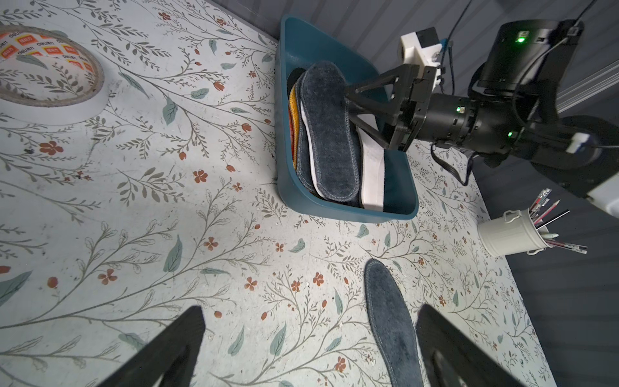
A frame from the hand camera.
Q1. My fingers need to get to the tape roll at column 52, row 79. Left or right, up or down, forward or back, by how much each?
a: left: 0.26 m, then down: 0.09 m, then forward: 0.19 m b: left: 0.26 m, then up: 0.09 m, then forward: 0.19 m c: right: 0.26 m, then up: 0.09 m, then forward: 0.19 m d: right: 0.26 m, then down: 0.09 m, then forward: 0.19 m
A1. b

